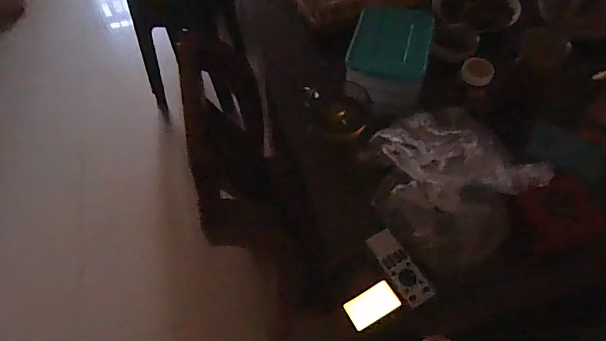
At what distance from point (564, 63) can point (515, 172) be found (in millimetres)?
402

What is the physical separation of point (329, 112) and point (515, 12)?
0.50m

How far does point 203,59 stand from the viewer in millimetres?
1724

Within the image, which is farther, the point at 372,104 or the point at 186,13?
the point at 186,13

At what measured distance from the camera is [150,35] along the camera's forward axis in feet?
5.50

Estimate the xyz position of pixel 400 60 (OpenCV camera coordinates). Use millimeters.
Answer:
(175, -198, 804)

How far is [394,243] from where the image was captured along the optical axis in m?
0.68

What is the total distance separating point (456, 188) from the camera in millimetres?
614

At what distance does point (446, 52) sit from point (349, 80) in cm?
25.4

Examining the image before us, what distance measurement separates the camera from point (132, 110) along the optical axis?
239.9 cm

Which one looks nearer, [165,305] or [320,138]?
[320,138]

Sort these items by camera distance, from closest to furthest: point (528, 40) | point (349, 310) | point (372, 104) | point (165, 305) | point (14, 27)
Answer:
point (349, 310)
point (372, 104)
point (528, 40)
point (165, 305)
point (14, 27)

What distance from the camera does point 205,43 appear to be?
1.71 meters

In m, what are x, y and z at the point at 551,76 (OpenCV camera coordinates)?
(0.482, -0.182, 0.862)

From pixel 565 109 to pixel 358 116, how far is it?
39.6cm

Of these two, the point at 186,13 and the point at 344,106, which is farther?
the point at 186,13

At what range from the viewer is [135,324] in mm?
1556

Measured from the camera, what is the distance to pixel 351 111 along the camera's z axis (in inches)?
31.73

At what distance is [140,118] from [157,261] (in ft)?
3.28

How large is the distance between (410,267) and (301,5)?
60.4 centimetres

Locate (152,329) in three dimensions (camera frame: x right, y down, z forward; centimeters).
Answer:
(-51.8, 54.7, 156.3)

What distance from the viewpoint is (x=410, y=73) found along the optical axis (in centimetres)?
78.6

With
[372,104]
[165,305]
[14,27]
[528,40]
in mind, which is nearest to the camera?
[372,104]
